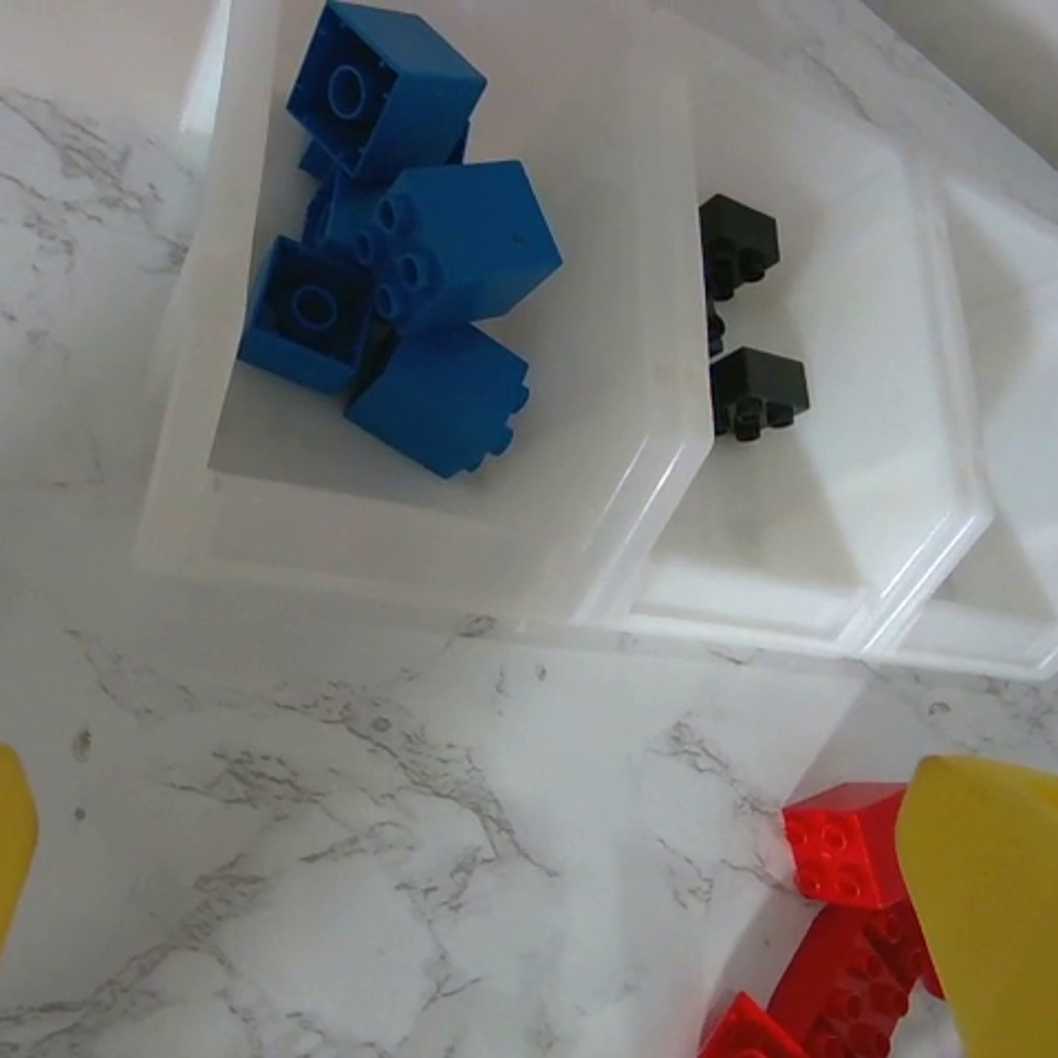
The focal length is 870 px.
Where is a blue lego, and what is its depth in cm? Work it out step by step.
Pixel: (386, 93)
Endpoints: (303, 59), (464, 132)
Size in pixels = √((464 − 303)² + (132 − 59)²) = 177 px
Real size ≈ 4.9 cm
Distance = focal length × real size ÷ size in pixels = 870 × 4.9 ÷ 177 = 24.1 cm
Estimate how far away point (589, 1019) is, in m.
0.252
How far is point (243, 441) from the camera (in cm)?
24.4
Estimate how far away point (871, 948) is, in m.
0.284
